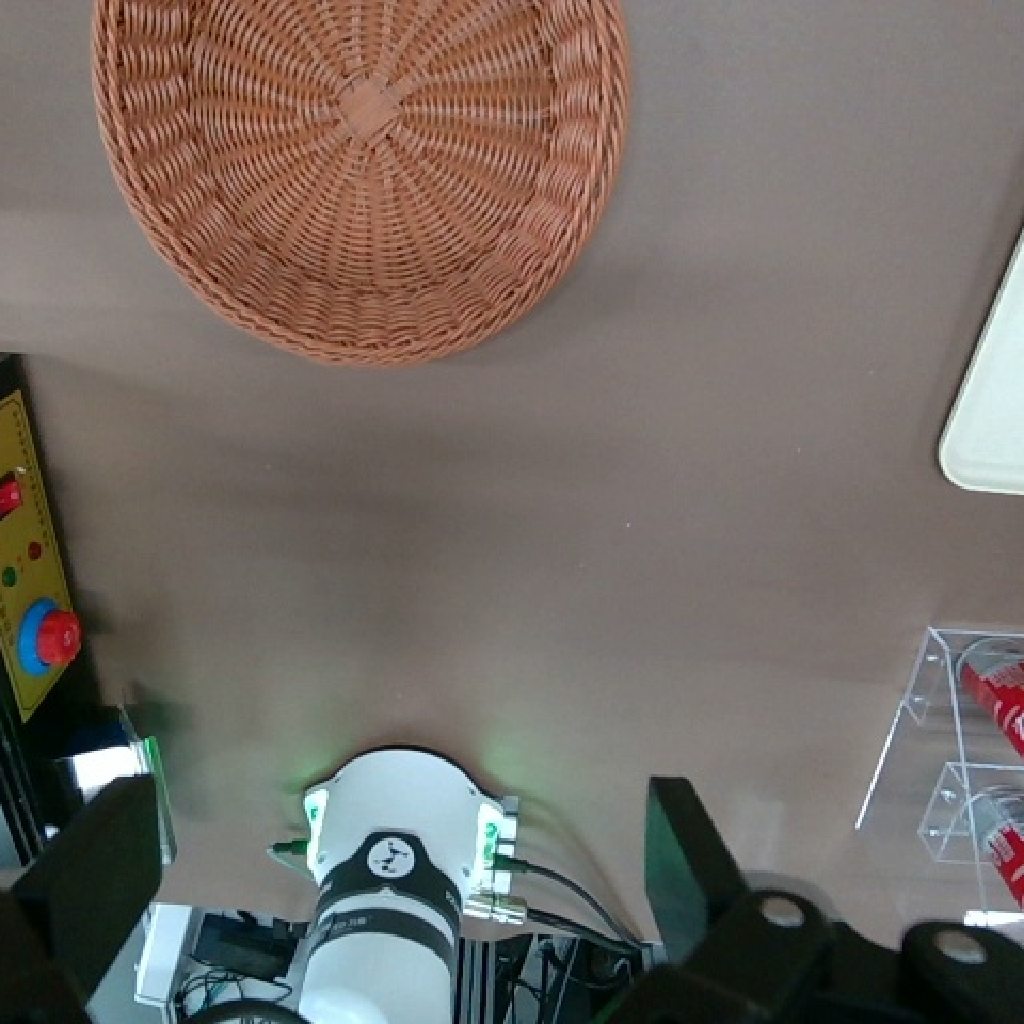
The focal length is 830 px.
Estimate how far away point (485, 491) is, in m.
0.626
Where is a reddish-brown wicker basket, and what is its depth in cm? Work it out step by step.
Position in the image: (368, 176)
Opposite edges: (118, 182), (611, 182)
Size in pixels = 611 - 118 = 493 px
Physical size ≈ 28.2 cm
Depth = focal length * physical size / size in pixels = 830 * 28.2 / 493 = 47.5 cm
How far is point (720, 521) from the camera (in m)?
0.628
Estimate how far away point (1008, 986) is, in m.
0.089
